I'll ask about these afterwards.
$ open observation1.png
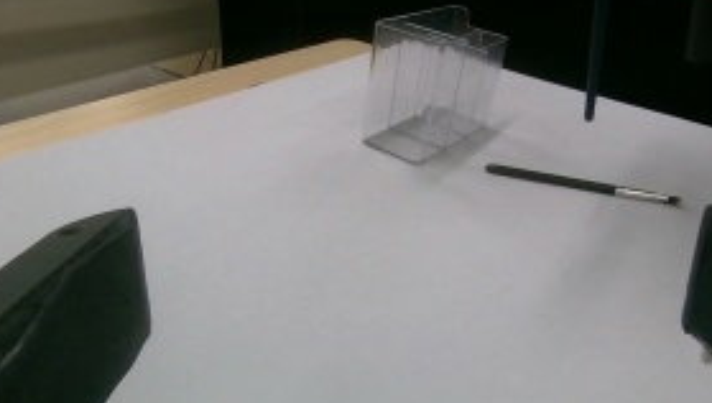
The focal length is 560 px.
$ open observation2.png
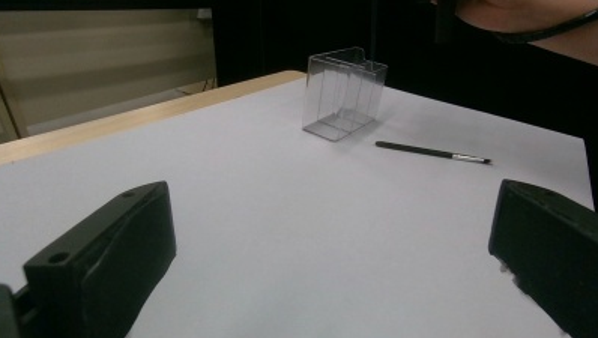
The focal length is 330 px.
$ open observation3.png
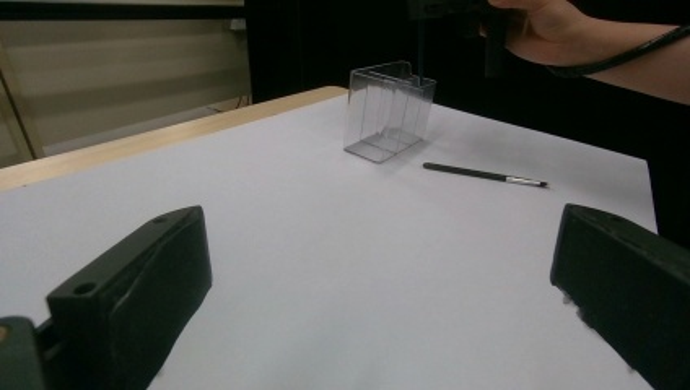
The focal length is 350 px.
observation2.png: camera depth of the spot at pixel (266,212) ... 300 mm.
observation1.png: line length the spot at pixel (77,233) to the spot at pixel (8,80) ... 1620 mm.
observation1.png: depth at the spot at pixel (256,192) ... 382 mm.
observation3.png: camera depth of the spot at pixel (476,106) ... 1031 mm.
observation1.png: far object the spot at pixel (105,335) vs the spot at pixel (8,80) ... The spot at pixel (8,80).
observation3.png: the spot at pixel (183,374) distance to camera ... 189 mm.
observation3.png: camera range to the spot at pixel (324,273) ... 267 mm.
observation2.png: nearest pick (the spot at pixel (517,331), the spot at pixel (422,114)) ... The spot at pixel (517,331).
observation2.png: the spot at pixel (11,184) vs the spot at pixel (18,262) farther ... The spot at pixel (11,184).
